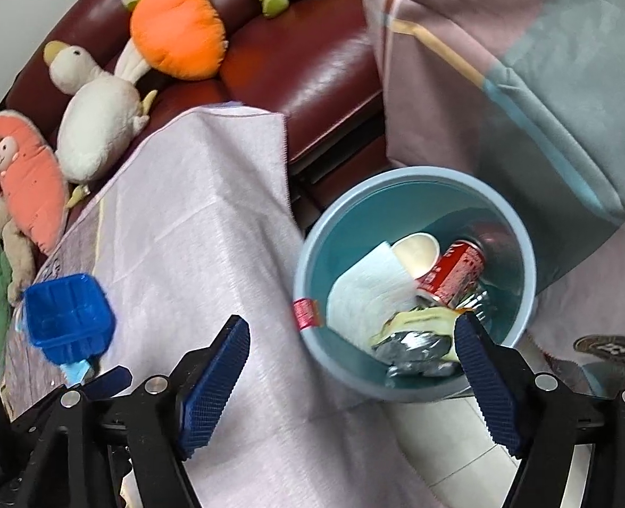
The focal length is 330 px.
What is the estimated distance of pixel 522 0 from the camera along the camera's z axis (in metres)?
0.150

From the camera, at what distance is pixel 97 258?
456 millimetres

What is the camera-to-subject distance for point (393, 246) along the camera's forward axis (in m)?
0.444

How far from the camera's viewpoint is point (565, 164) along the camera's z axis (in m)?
0.163

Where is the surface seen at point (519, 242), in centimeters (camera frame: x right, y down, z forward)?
(18.1, -0.8, 24.7)

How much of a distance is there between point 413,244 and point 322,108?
284mm

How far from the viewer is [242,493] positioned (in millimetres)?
216

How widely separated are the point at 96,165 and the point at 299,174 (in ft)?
1.500

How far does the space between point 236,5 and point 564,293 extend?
3.263 feet

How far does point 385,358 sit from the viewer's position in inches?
13.57

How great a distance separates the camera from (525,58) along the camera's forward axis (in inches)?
6.58

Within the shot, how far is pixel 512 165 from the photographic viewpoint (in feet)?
0.788

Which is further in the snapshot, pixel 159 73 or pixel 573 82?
pixel 159 73

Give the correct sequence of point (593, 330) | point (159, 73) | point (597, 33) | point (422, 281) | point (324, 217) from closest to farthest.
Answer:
point (597, 33), point (593, 330), point (324, 217), point (422, 281), point (159, 73)

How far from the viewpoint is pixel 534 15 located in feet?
0.491

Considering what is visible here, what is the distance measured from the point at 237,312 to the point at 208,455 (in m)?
0.138

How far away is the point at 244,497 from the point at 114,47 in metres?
1.119

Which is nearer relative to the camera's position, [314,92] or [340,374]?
[340,374]

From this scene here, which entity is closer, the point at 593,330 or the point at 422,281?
the point at 593,330

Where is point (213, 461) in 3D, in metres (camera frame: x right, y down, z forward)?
(-0.093, 0.183, 0.238)

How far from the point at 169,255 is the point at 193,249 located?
4.0 centimetres

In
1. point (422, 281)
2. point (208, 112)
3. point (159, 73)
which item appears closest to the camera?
point (422, 281)

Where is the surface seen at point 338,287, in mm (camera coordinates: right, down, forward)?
(30, 40, 384)
